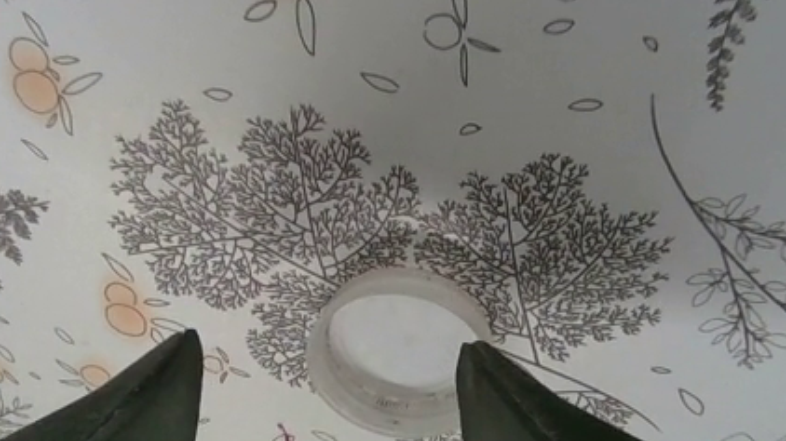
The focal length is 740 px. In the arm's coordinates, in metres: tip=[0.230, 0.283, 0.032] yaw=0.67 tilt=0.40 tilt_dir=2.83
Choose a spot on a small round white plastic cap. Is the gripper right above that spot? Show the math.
Small round white plastic cap: pixel (390, 335)
Spot straight below the gripper: (351, 295)
Error right in the image ~ 0.009 m
Error up in the image ~ -0.010 m
Image right, in the arm's axes = (cos(yaw), sin(yaw)) = (cos(0.67), sin(0.67)) = (0.784, 0.621)
Image up, in the arm's axes = (-sin(yaw), cos(yaw)) = (-0.621, 0.784)
Move = error right * image right + error up * image up = 0.009 * (0.784, 0.621) + (-0.010) * (-0.621, 0.784) = (0.013, -0.002) m
Goal = tip + move = (0.230, 0.283) + (0.013, -0.002) = (0.243, 0.281) m
Length of the move = sqrt(0.013**2 + (-0.002)**2) = 0.013 m
Lined up (within 0.02 m)? 0.013 < 0.02, so yes
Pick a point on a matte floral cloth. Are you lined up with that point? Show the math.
Matte floral cloth: pixel (99, 84)
Spot straight below the gripper: (351, 295)
Error right in the image ~ -0.054 m
Error up in the image ~ 0.046 m
Image right, in the arm's axes = (cos(yaw), sin(yaw)) = (cos(0.67), sin(0.67)) = (0.784, 0.621)
Image up, in the arm's axes = (-sin(yaw), cos(yaw)) = (-0.621, 0.784)
Move = error right * image right + error up * image up = -0.054 * (0.784, 0.621) + 0.046 * (-0.621, 0.784) = (-0.071, 0.003) m
Goal = tip + move = (0.230, 0.283) + (-0.071, 0.003) = (0.159, 0.286) m
Length of the move = sqrt((-0.071)**2 + 0.003**2) = 0.071 m
Lined up (within 0.02 m)? 0.071 >= 0.02, so no
